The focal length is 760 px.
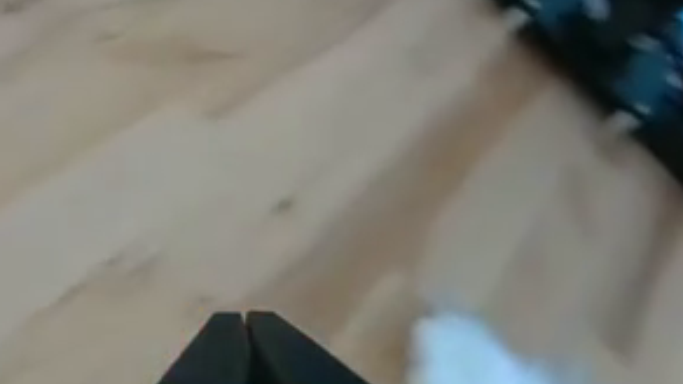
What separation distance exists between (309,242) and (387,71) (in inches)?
6.36

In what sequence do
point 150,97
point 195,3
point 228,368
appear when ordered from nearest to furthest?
point 228,368, point 150,97, point 195,3

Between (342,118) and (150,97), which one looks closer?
(150,97)

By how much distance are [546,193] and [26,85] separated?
32.9 centimetres

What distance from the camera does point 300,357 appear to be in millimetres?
90

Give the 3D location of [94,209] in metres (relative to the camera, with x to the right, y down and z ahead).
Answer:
(-0.103, 0.007, 0.304)

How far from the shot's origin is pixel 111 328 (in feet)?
0.92

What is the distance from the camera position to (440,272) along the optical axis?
0.41 metres

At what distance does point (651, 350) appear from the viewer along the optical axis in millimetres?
478

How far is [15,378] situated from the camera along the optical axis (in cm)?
24.7

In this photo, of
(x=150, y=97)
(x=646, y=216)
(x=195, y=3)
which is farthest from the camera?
(x=646, y=216)

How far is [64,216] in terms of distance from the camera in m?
0.29

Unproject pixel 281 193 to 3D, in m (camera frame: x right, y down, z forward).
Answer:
(-0.030, 0.001, 0.373)

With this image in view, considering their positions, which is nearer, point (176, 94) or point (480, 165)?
point (176, 94)

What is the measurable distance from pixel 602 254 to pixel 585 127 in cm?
11.9

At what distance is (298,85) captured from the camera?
16.85 inches

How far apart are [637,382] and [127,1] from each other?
0.35 meters

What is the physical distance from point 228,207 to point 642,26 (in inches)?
14.77

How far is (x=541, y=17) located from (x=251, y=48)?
0.27 metres

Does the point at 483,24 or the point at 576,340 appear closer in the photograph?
the point at 576,340

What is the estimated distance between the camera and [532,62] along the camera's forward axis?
60.6 centimetres

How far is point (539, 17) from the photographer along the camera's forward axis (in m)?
0.60

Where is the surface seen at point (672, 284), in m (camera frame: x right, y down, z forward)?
(0.206, 0.060, 0.533)
